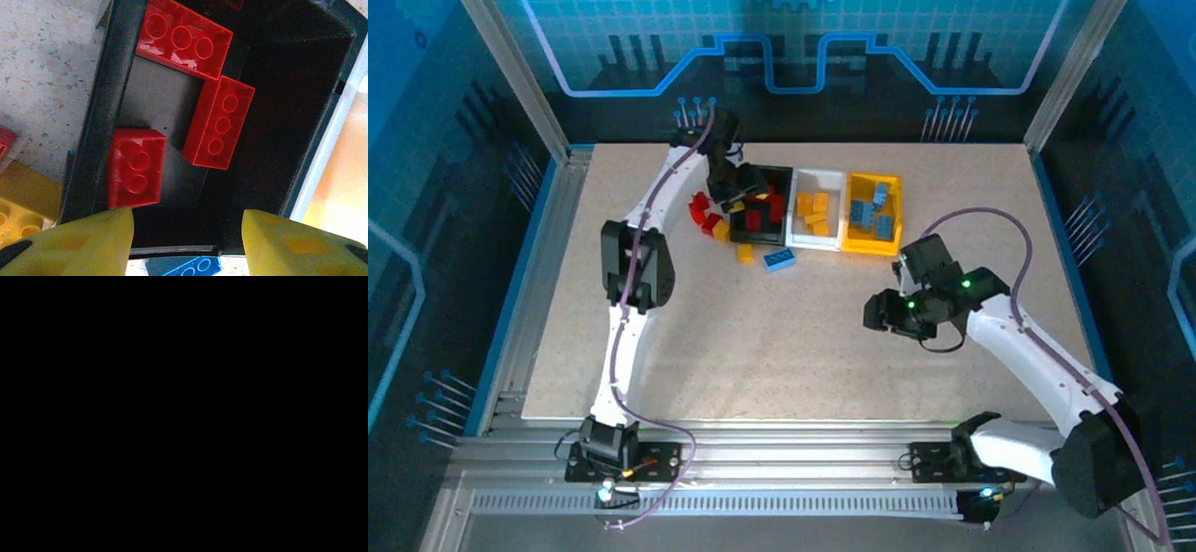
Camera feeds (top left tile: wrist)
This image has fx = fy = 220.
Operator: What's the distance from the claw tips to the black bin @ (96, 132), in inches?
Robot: 2.0 in.
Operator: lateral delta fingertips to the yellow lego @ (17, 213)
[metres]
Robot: 0.081 m to the left.
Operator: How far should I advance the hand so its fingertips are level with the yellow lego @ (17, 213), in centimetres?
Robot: 0.9 cm.
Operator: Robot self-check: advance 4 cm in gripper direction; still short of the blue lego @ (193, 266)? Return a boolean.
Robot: True
